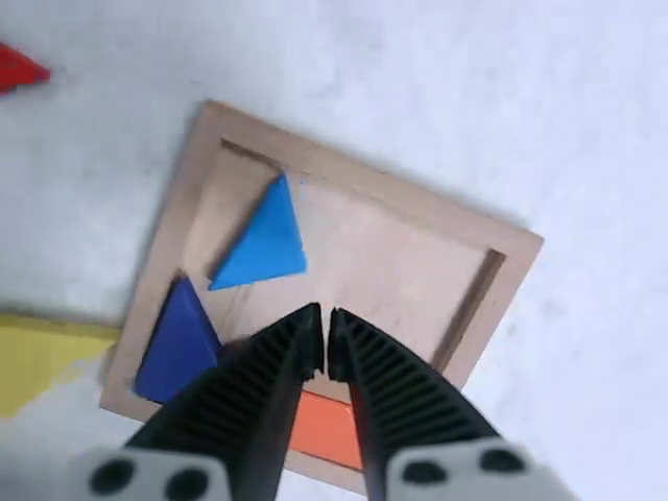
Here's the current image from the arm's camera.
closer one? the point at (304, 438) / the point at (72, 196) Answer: The point at (72, 196) is nearer the lens.
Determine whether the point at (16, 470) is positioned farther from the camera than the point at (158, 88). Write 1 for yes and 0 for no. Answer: 1
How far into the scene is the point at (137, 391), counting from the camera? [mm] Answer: Close to 170 millimeters.
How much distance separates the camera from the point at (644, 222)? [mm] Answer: About 168 millimeters.
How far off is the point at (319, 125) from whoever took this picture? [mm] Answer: It's about 154 millimeters away.
